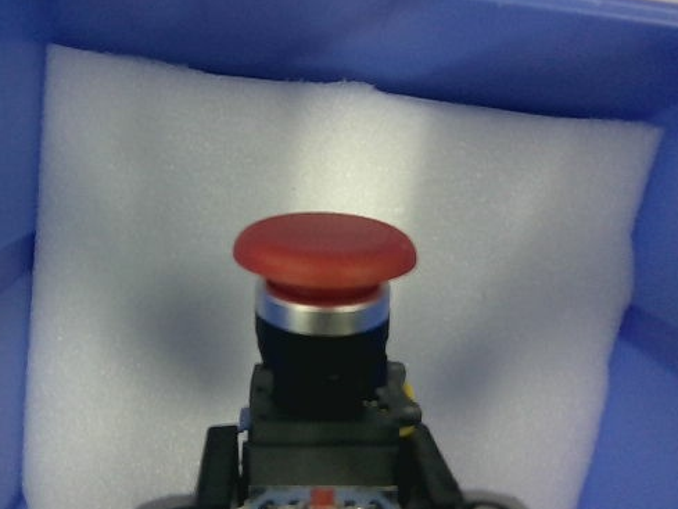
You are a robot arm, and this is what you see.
How distant is the red-capped button located at 316,257 from the gripper fingertips?
(A) 0.03 metres (B) 0.10 metres (C) 0.02 metres (D) 0.06 metres
Answer:
(D) 0.06 metres
